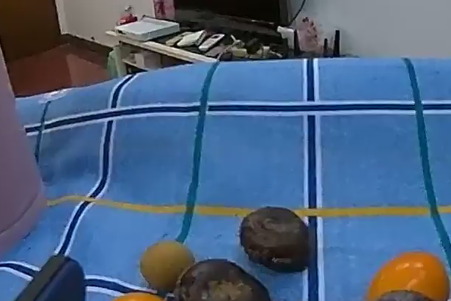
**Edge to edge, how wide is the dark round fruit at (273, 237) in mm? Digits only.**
37

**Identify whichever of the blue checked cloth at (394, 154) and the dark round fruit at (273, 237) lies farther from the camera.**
blue checked cloth

